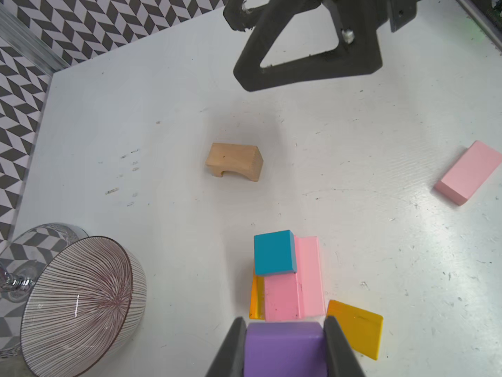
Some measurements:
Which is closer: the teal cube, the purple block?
purple block

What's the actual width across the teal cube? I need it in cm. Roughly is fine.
3

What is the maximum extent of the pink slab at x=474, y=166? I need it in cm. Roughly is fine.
6

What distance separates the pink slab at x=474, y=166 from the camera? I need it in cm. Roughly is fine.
23

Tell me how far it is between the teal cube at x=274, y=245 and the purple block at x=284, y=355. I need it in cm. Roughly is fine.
10

